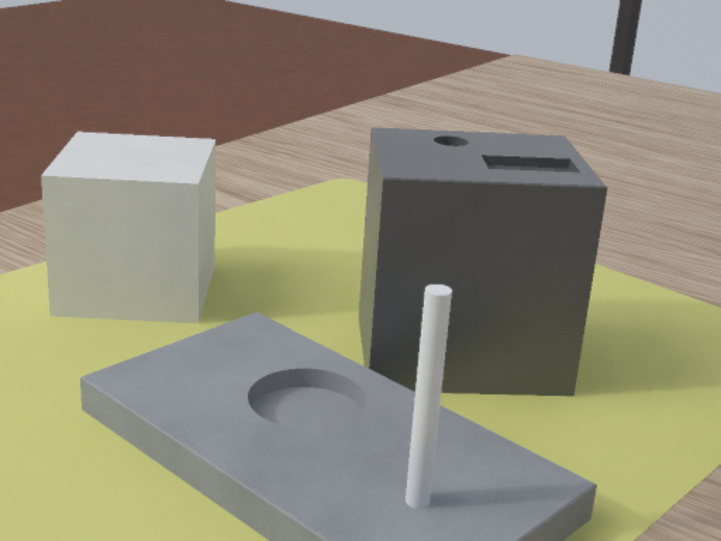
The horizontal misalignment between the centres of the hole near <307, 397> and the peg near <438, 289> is 2 inches.
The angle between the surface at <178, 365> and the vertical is 90°.
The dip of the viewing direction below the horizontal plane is 23°.
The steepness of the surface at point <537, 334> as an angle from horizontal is 90°.
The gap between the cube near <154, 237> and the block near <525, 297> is 2 inches.
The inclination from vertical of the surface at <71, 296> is 0°.
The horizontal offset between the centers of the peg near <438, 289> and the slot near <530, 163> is 4 inches.
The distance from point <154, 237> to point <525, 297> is 5 inches.
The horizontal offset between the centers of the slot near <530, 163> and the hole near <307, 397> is 3 inches.
